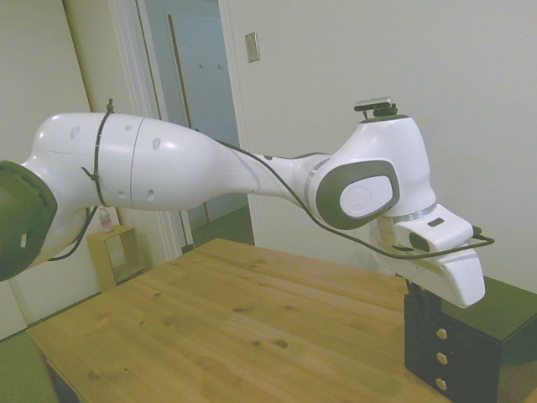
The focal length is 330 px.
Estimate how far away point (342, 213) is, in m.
0.403
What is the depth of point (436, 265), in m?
0.435
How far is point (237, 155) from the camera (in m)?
0.475
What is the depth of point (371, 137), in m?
0.417
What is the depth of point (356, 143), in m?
0.422
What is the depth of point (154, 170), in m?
0.344
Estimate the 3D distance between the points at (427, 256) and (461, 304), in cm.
7.0
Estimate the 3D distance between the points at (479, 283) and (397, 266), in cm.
13.2
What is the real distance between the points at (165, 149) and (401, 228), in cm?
31.4
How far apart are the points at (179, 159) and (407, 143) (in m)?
0.278
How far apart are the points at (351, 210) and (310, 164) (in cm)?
10.2
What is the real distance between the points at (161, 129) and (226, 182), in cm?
12.8
